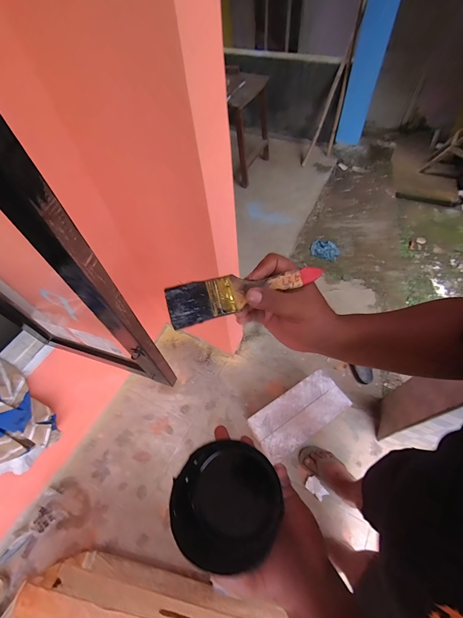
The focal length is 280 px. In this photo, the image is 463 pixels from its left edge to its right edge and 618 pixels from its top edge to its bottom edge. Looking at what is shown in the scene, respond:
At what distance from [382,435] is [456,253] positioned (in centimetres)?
129.7

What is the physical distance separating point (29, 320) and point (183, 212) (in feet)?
1.670

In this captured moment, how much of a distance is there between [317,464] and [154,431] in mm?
708

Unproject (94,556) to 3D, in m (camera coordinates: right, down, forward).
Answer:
(-0.491, 0.887, 1.009)

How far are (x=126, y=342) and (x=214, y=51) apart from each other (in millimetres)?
579

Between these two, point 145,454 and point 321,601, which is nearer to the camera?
point 321,601

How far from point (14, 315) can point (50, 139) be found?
1.524 feet

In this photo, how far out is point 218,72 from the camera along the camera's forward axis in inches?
21.46

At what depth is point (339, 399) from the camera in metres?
1.113

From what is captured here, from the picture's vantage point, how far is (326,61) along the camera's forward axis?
1.865 metres

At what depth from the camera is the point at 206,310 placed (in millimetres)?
303

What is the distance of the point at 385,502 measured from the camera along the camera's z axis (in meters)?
0.724

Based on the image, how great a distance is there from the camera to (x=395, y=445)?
107.5 centimetres

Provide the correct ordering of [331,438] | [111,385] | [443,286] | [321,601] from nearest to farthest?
[321,601]
[331,438]
[111,385]
[443,286]

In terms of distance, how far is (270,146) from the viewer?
8.134ft

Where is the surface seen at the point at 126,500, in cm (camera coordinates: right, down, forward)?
(-42.0, 76.6, 113.1)

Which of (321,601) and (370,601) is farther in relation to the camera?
(370,601)

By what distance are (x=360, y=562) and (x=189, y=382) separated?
0.894 metres

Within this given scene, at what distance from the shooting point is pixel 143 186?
2.644 ft

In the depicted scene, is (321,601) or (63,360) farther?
(63,360)

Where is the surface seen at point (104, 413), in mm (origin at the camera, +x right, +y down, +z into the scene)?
(-596, 489, 1322)

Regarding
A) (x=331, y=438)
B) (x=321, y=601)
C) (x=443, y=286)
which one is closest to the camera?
(x=321, y=601)

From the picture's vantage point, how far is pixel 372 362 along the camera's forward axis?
356 millimetres
